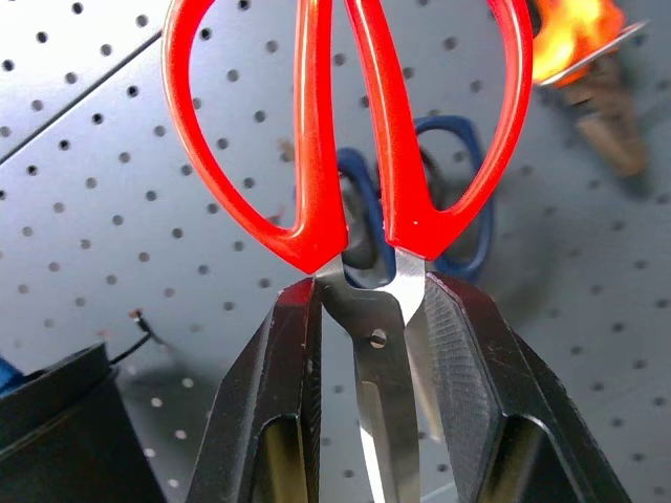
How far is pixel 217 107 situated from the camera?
0.779 ft

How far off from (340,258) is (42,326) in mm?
261

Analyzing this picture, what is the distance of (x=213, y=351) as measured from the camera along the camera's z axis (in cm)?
26.1

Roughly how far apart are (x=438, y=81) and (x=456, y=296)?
0.17 m

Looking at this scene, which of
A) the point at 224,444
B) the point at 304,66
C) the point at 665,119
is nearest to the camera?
the point at 224,444

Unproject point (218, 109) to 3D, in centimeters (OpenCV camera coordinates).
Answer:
(-6.7, -8.3, 23.8)

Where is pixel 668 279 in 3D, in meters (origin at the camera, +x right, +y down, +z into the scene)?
(0.184, 0.014, 0.225)

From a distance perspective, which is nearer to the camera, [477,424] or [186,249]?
[477,424]

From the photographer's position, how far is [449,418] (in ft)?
0.27

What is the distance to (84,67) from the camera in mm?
242

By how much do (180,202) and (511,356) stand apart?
0.731 ft

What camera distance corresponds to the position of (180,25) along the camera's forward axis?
9.0 cm

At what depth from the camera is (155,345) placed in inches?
10.40

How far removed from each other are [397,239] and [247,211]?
1.43 inches

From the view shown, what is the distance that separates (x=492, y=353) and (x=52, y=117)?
11.25 inches

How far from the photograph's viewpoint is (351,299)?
4.05 inches

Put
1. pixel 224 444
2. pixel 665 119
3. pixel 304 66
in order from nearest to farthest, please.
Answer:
pixel 224 444 → pixel 304 66 → pixel 665 119

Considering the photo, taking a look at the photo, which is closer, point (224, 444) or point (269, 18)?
point (224, 444)

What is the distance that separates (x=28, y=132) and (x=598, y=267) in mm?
346

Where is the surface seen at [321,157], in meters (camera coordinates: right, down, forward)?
(-0.003, -0.022, 0.093)

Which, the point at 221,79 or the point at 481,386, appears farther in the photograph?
the point at 221,79

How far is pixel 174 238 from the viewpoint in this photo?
252 millimetres

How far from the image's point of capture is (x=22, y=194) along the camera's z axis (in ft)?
0.84
